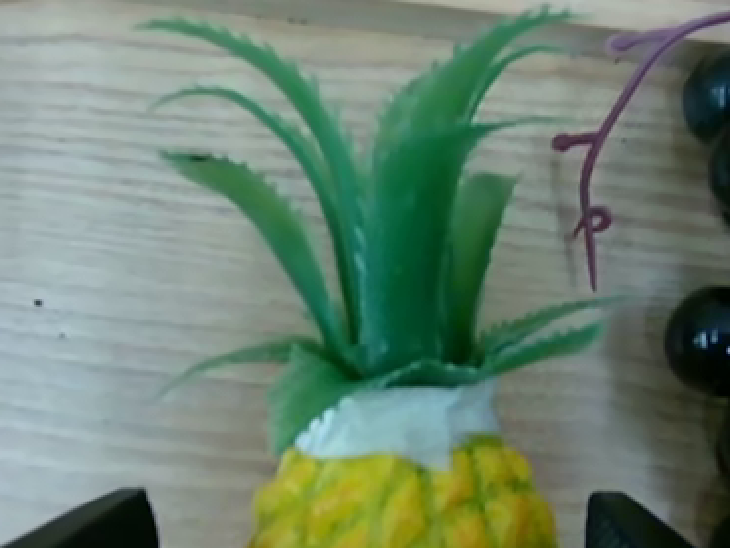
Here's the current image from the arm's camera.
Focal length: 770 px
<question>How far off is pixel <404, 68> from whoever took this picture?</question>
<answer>Approximately 16.9 cm.</answer>
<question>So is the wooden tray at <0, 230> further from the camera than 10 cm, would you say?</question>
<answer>Yes.</answer>
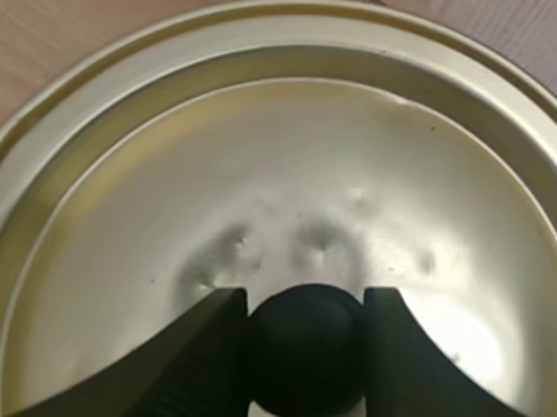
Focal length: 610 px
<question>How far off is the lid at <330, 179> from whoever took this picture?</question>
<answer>Approximately 14.5 cm.</answer>
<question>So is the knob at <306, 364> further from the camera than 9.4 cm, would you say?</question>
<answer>Yes.</answer>
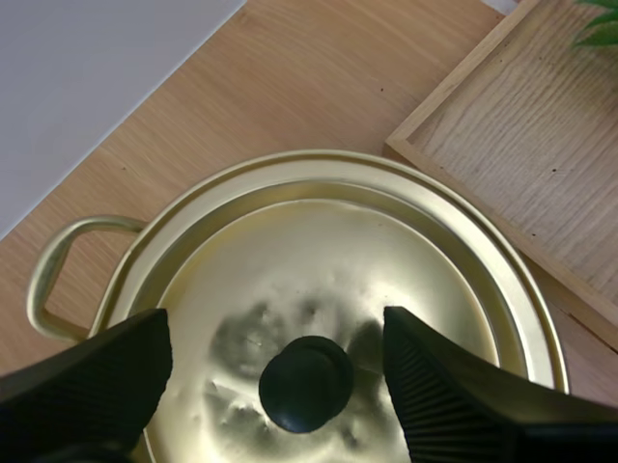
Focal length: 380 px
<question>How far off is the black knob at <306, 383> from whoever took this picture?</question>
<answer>Approximately 10.5 cm.</answer>
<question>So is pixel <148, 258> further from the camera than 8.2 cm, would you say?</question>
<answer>Yes.</answer>
